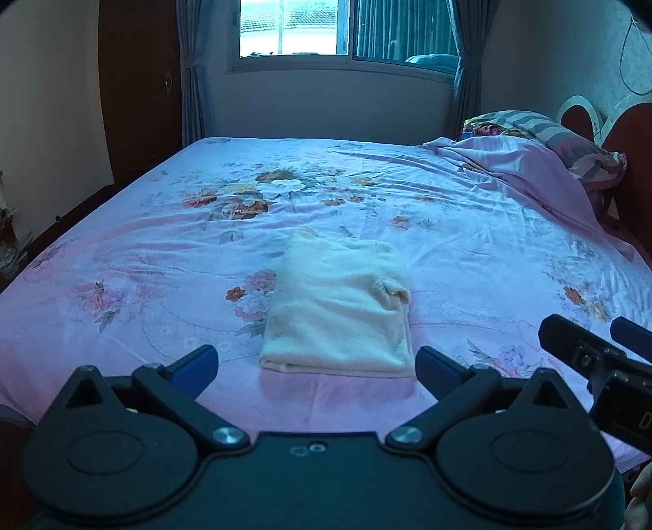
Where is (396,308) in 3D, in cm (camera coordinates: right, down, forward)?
(10.6, 4.4, 40.0)

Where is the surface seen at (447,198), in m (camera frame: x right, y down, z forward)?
(0.368, -0.221, 0.790)

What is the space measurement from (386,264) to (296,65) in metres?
1.945

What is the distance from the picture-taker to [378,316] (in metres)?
0.387

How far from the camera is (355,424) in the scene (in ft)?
0.955

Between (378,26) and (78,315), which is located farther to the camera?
(378,26)

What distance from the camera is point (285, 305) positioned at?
0.390 metres

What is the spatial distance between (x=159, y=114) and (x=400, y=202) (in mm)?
2162

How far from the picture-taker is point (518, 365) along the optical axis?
34.6 cm

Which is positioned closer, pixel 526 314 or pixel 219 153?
pixel 526 314

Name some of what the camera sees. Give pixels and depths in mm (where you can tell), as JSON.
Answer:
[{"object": "striped pillow", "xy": [542, 130], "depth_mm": 854}, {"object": "rumpled pink cover", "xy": [514, 171], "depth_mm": 844}, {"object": "dark wooden door", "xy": [143, 90], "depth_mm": 1793}, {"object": "window", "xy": [293, 29]}, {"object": "pink floral bedsheet", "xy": [163, 252], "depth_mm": 553}, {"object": "cream garment", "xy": [338, 310], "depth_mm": 390}]

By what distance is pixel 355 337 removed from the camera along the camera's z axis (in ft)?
1.191

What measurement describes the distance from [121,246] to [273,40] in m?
2.039

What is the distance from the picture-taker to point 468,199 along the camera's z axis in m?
0.803

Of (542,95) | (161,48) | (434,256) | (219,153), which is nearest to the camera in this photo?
(434,256)

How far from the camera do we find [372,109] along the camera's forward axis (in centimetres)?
185.1

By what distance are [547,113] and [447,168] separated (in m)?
1.092

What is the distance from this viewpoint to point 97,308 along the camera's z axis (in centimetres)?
41.9
